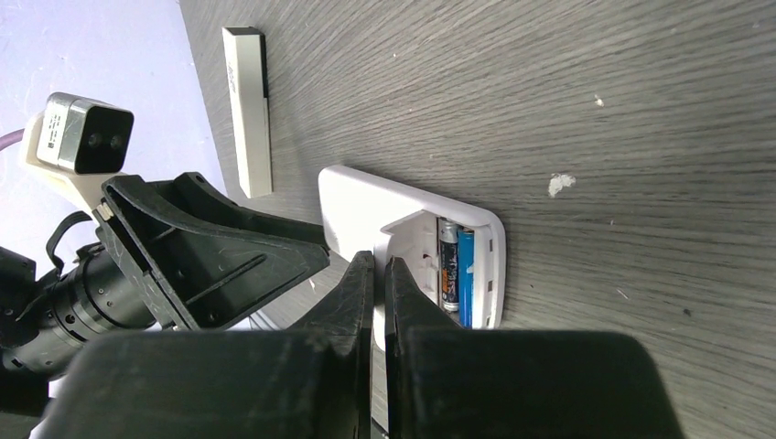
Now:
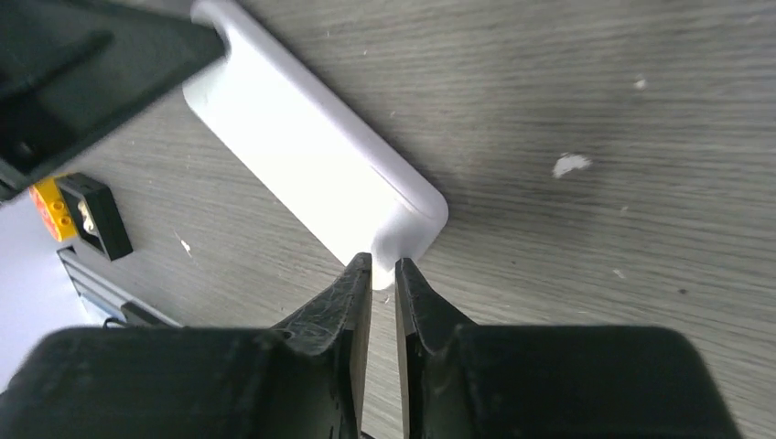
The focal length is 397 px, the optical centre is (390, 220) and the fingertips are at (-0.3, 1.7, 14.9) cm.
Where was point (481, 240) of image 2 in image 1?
[504, 265]
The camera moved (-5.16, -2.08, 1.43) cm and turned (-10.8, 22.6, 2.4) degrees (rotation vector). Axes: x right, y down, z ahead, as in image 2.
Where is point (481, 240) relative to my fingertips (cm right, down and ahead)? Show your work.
Match in image 1: (504, 265)
Lens distortion: small
Without the rotation = (504, 265) rotated by (10.8, -22.6, -2.4) degrees = (344, 187)
Disparity in x = 344 - 481 = -137 px
Pixels from centre = 344 - 390 = -46 px
Depth = (focal length × move right - pixels from centre × move ahead) / disparity = (397 × (-5.16) - (-46) × 1.43) / (-137) = (-2048.52 - (-65.78)) / (-137) = -1982.74 / (-137) = 14.5 cm
Right of the camera = (x - centre x) × depth / focal length = (481 - 390) × 14.5 / 397 = 3.3 cm
Down from the camera = (y - centre y) × depth / focal length = (240 - 220) × 14.5 / 397 = 0.7 cm
Offset = (right, down, depth) - fingertips = (3.3, 0.7, 14.5) - (-0.3, 1.7, 14.9) = (3.6, -1.0, -0.4) cm
Would closing now pinch that exact spot? maybe
